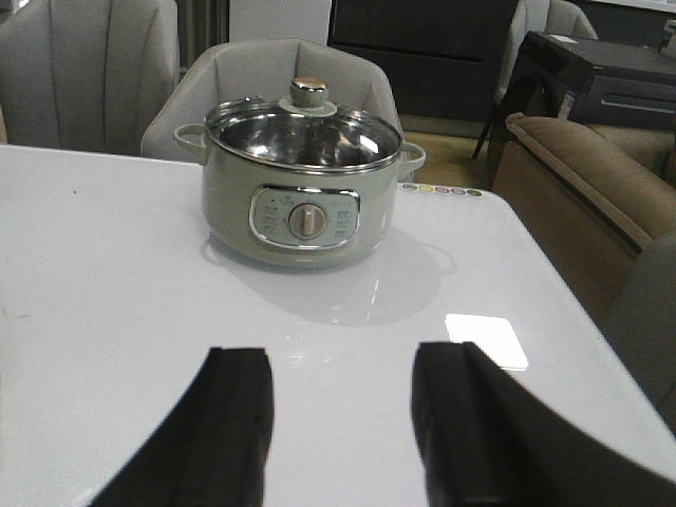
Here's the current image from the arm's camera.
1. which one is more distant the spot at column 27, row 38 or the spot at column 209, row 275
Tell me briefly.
It would be the spot at column 27, row 38.
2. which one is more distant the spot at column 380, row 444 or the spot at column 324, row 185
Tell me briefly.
It would be the spot at column 324, row 185.
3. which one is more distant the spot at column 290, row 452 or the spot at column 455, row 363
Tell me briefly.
It would be the spot at column 290, row 452.
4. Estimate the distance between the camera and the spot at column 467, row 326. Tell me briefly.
About 57.6 cm from the camera.
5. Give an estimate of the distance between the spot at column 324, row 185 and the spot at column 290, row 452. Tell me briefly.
approx 26.5 cm
